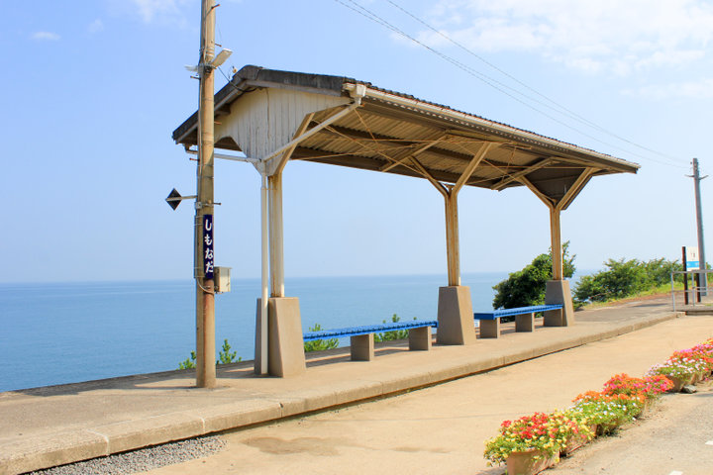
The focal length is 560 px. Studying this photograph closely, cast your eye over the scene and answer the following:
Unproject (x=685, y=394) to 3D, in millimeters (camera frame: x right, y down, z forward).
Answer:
(4071, 1941, 6977)

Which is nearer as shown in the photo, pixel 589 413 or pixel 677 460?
pixel 677 460

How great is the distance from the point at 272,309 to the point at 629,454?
17.2 ft

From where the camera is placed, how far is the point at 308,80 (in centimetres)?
784

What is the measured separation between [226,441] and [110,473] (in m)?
1.21

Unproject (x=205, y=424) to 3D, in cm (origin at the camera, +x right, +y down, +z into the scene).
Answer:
(-149, 185, 558)

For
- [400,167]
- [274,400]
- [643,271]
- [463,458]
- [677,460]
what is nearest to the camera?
[677,460]

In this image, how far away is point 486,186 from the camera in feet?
51.2

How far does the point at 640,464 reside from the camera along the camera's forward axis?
13.9 feet

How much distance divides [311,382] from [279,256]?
2009mm

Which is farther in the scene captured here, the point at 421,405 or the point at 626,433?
the point at 421,405

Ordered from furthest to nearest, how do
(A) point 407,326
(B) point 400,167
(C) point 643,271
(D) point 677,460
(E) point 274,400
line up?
(C) point 643,271
(B) point 400,167
(A) point 407,326
(E) point 274,400
(D) point 677,460

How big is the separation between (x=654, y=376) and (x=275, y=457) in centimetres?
465

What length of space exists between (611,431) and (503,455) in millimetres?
1706

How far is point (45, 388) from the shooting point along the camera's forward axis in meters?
7.71

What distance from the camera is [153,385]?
25.5 feet

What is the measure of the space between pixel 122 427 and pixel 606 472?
164 inches

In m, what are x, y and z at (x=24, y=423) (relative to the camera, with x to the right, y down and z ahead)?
(-3.32, 1.86, 5.64)

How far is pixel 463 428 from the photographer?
20.1ft

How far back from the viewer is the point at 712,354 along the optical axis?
7.86 m

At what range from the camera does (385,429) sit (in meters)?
6.16

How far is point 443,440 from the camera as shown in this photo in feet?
18.6

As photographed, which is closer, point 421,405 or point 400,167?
point 421,405
